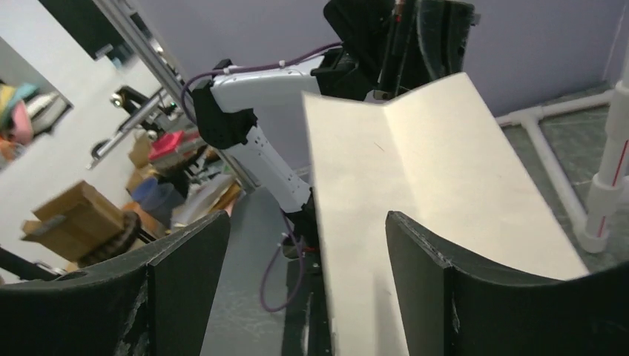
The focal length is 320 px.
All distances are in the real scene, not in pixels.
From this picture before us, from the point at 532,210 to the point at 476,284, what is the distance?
12.9 centimetres

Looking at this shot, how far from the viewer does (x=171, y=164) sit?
5.216ft

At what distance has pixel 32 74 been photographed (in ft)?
8.751

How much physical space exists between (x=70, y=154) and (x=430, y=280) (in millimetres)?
3380

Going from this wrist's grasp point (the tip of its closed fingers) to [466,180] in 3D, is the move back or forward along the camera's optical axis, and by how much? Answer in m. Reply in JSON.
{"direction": "forward", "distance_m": 0.037}

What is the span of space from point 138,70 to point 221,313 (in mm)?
3552

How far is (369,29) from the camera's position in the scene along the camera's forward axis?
0.368 metres

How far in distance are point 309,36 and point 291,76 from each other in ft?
1.219

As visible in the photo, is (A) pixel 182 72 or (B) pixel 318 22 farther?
(A) pixel 182 72

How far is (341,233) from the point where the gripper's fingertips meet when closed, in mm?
30

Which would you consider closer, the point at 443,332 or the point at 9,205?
the point at 443,332

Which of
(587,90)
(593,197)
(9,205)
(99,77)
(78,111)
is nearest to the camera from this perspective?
(593,197)

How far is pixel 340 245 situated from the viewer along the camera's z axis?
0.168 meters

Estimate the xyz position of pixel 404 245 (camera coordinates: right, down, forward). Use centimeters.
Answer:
(3.0, 2.5, 11.5)

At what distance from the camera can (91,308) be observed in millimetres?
60

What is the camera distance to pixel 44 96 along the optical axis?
2.686 m

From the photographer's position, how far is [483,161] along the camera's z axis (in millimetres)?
189

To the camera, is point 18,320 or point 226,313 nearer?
point 18,320

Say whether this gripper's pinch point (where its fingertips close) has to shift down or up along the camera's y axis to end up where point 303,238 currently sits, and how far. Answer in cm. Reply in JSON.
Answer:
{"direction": "down", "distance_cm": 13.3}

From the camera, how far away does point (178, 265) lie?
0.318ft

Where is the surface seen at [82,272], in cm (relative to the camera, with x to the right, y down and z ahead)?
(-6.1, 2.5, 8.1)

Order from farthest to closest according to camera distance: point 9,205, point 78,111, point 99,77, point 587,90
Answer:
point 99,77 > point 78,111 > point 9,205 > point 587,90

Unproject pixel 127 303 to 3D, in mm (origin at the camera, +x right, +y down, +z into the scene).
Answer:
(-43, 28, 71)

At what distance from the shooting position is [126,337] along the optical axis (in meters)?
0.071

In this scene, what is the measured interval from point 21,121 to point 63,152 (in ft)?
1.128

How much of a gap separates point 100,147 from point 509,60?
3.702 ft

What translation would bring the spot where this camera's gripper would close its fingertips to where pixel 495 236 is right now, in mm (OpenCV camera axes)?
(97, 13, 17)
